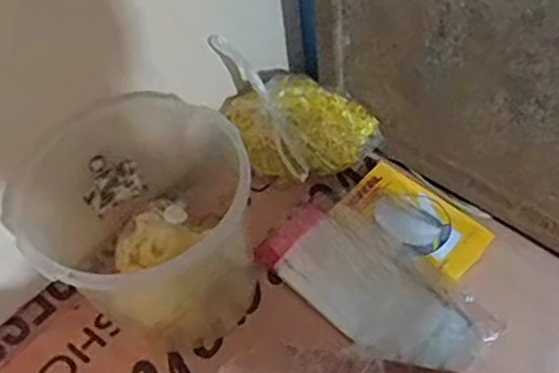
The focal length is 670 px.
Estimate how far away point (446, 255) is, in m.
0.944
